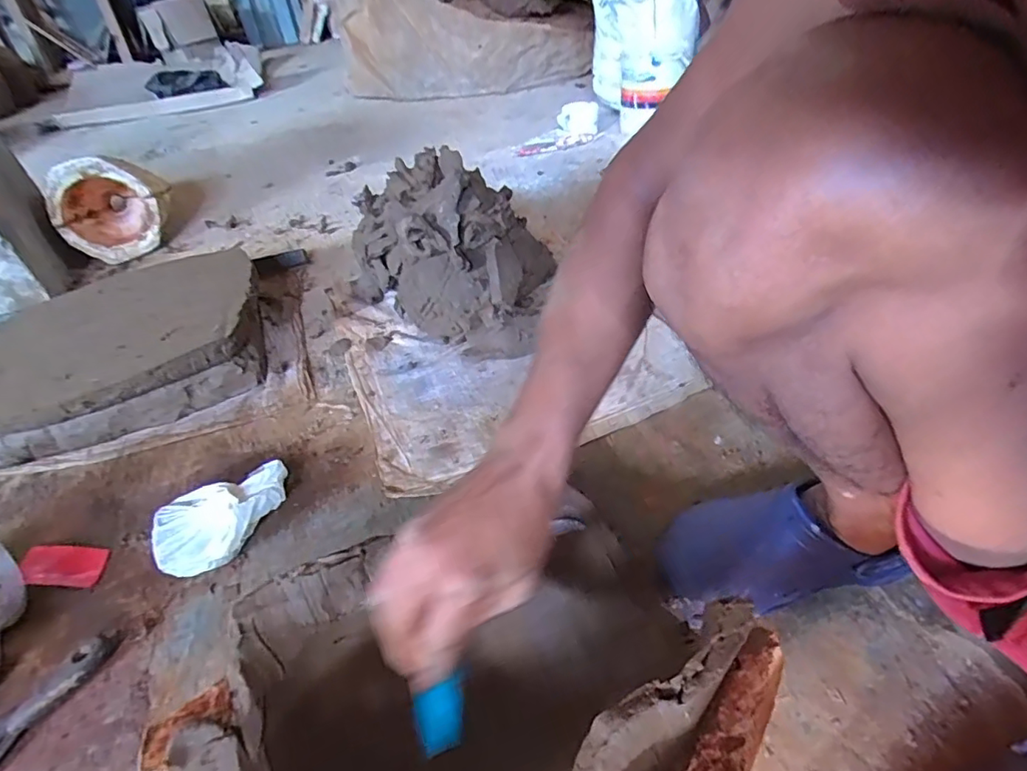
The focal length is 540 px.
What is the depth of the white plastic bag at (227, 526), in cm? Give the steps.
Endpoints: (151, 553), (286, 495)
Physical size ~ 16.0 cm
Size in pixels = sqrt((286 - 151)**2 + (553 - 495)**2) = 147 px
Distance from the camera = focal length * physical size / size in pixels = 540 * 16.0 / 147 = 58.8 cm
